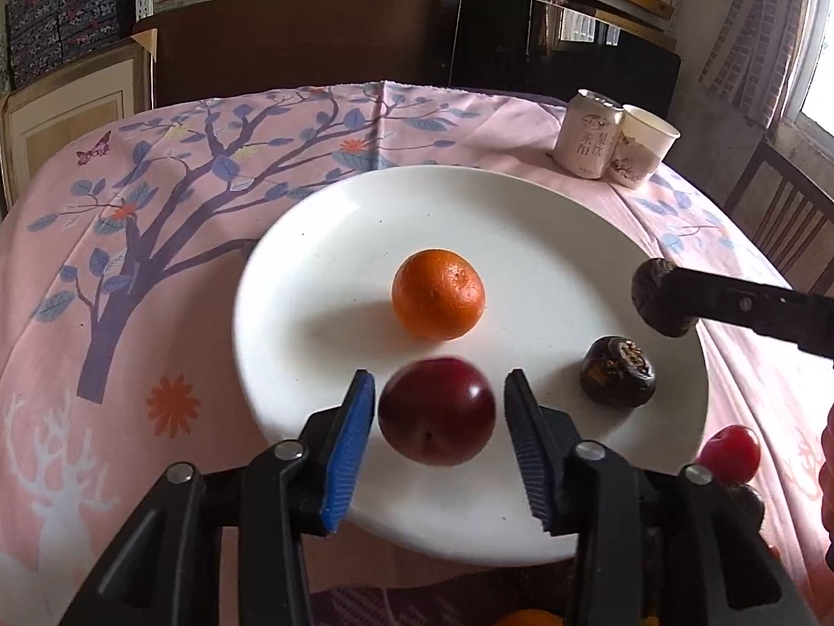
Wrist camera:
[request] If the arm drove the camera straight at either of the smooth orange fruit at (x=438, y=292) or the paper cup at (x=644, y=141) at the same speed, which would leave more time to stop before impact?
[A] the paper cup
[B] the smooth orange fruit
[reply] [A]
[request] To back away from the paper cup, should the gripper move toward the right or left side of the image?
[A] left
[B] right
[reply] [A]
[request] From which side of the photo should a sideways-moving cover start so that the smooth orange fruit at (x=438, y=292) stays visible longer than the paper cup, left or right?
[A] left
[B] right
[reply] [B]
[request] Would it be incorrect to say the paper cup sits farther from the lens than the smooth orange fruit at (x=438, y=292)?
[A] no
[B] yes
[reply] [A]
[request] If the items were numbered upward starting from the bottom of the picture, which of the paper cup or the smooth orange fruit at (x=438, y=292) gets the larger number?
[A] the paper cup
[B] the smooth orange fruit
[reply] [A]
